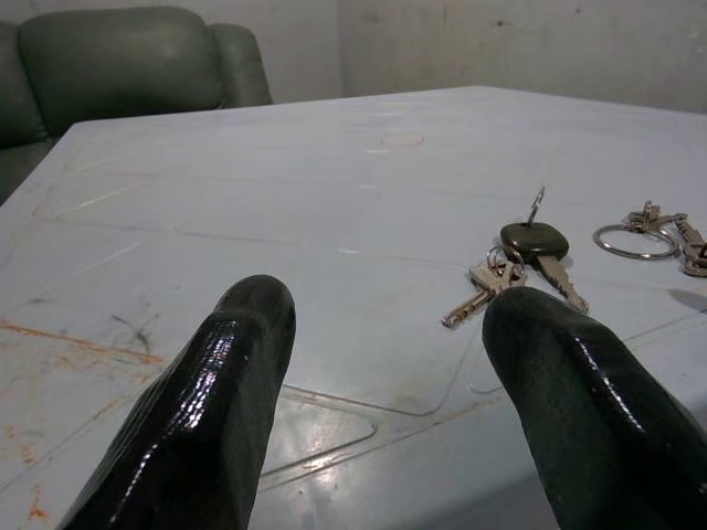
the spot at <166, 232> distance from the spot at <358, 437> (cm) ... 22.5
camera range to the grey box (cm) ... No grey box visible
pixel of the black-fob keys ... <519, 258>
the spot at <587, 310> camera range (cm) ... 21.1
